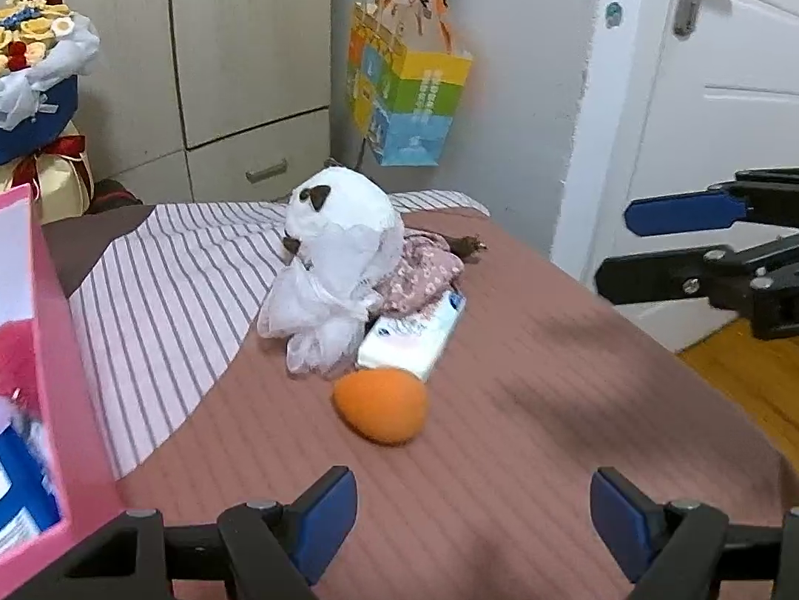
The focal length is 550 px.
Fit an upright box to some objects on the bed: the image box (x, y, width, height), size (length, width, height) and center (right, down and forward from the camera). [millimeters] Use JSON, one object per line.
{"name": "orange toy", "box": [332, 368, 96, 77], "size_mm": [49, 31, 30], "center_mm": [-11, 58, 283]}

